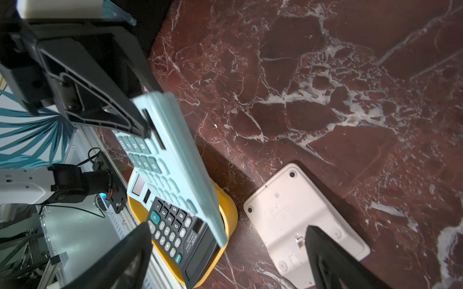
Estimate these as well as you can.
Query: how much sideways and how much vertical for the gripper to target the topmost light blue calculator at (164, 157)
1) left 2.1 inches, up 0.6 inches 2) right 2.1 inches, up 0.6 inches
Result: 1)
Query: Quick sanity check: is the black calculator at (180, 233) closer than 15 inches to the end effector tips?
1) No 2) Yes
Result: 2)
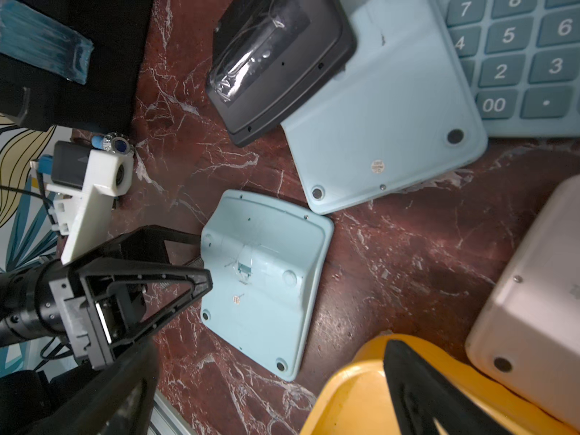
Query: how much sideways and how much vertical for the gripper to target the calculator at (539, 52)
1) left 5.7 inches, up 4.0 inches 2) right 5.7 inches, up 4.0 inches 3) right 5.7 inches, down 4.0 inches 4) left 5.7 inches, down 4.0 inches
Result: 2)
